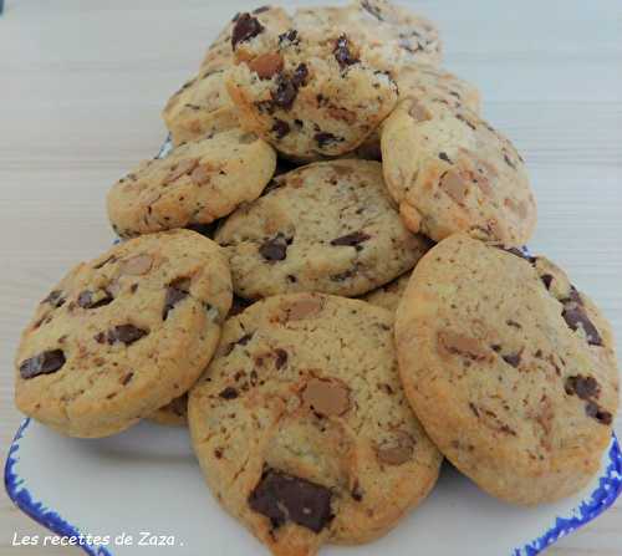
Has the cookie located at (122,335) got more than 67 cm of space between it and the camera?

No.

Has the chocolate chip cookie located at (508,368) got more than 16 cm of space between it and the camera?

Yes.

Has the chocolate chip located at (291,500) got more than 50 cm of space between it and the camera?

No.

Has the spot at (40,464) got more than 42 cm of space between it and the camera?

No.

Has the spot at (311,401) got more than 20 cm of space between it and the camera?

Yes.

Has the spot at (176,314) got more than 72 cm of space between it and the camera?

No.

